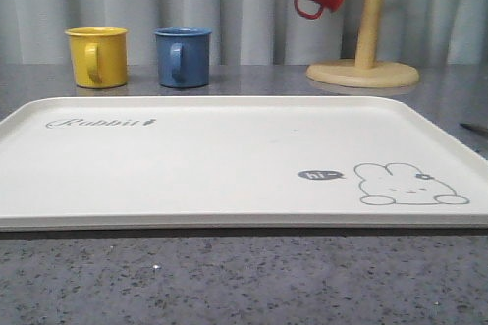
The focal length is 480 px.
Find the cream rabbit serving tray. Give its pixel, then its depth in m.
(439, 176), 0.346 m
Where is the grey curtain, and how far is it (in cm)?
(441, 10), 81.1 cm
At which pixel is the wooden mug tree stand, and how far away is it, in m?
(365, 71), 0.667 m
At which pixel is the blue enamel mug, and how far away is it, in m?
(184, 53), 0.591 m
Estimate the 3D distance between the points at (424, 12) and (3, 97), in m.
0.74
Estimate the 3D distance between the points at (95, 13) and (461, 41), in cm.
59.7
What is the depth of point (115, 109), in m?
0.50
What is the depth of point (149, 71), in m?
0.78
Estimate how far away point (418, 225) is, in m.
0.27
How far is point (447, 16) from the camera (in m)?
0.81
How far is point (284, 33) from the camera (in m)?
0.82
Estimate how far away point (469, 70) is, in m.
0.78
